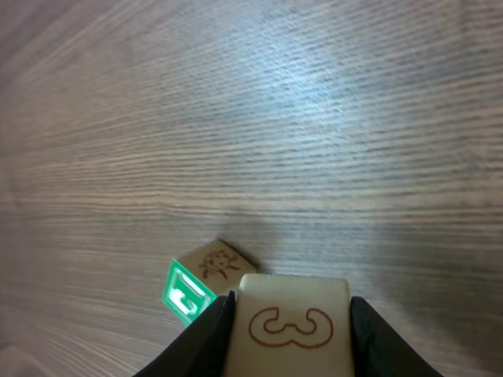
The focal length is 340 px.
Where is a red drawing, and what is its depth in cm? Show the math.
Position in the image: (267, 333)
Endpoints: (248, 326), (332, 328)
Size in the image = √((332 - 248)² + (328 - 326)²) = 84 px
Physical size ≈ 2.0 cm
Distance from the camera = focal length × physical size / size in the image = 340 × 2.0 / 84 = 8.1 cm
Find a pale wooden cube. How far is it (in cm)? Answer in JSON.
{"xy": [290, 331], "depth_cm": 8.2}
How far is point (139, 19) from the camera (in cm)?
17.8
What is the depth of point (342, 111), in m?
0.133
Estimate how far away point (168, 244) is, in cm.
20.7
